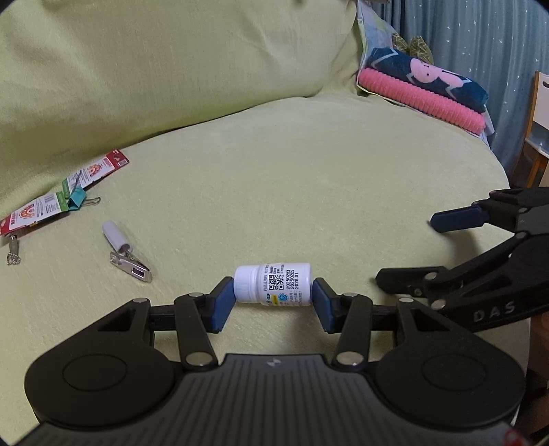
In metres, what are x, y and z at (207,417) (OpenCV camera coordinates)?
(-0.014, 0.039, 0.040)

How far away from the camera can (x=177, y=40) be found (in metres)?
0.344

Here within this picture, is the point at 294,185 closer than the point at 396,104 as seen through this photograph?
Yes

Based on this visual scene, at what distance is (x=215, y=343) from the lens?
0.141 m

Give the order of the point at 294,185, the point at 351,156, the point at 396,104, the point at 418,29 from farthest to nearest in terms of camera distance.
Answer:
the point at 418,29, the point at 396,104, the point at 351,156, the point at 294,185

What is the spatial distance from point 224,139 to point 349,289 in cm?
30.0

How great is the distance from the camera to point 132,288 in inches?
7.10

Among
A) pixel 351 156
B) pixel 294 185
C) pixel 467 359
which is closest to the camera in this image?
pixel 467 359

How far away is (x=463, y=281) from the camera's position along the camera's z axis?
10.8 centimetres

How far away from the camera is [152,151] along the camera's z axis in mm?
364

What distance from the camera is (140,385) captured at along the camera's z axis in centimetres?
4.6

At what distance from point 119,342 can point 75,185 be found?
362 mm

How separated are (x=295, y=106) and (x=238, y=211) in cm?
40.5

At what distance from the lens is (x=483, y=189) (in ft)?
0.948

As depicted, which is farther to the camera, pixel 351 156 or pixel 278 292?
pixel 351 156

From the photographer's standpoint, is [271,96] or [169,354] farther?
[271,96]

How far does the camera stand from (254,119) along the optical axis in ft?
1.502

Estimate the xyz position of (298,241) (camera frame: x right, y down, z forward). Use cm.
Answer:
(1.7, 1.3, 20.5)

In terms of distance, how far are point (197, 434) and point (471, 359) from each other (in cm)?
6.9

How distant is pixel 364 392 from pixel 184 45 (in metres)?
0.509

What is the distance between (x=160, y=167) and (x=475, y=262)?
0.352 meters

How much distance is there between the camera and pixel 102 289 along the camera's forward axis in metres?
0.173

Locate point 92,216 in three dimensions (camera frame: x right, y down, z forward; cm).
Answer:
(-22.3, -1.0, 25.4)
